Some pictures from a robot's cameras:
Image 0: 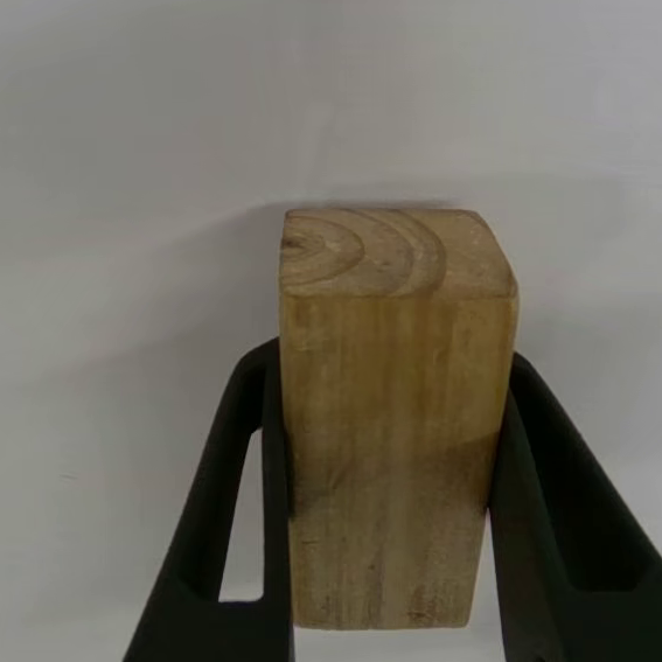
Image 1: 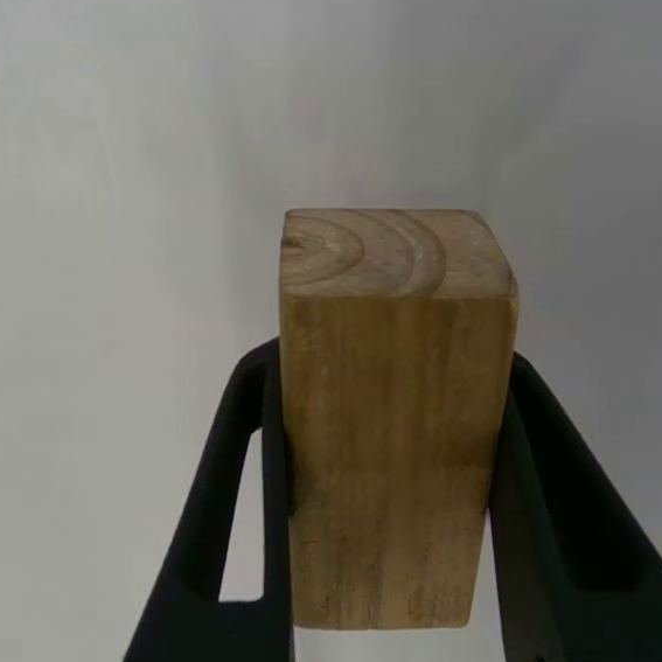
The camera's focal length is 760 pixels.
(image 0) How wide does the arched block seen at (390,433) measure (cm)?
3.0 centimeters
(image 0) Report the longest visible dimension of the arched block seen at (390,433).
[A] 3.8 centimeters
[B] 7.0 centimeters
[B] 7.0 centimeters
